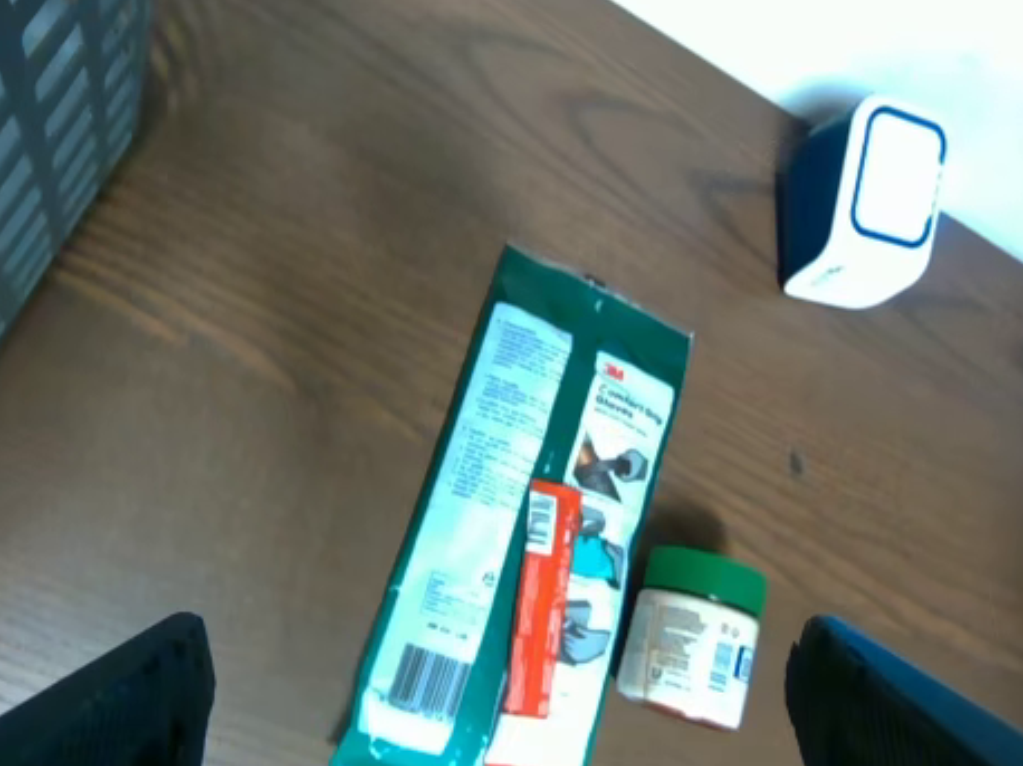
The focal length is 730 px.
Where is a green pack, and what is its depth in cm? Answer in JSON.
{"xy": [575, 365], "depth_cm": 43.4}
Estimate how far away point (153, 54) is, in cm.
39.0
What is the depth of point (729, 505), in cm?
47.0
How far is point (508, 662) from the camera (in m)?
0.379
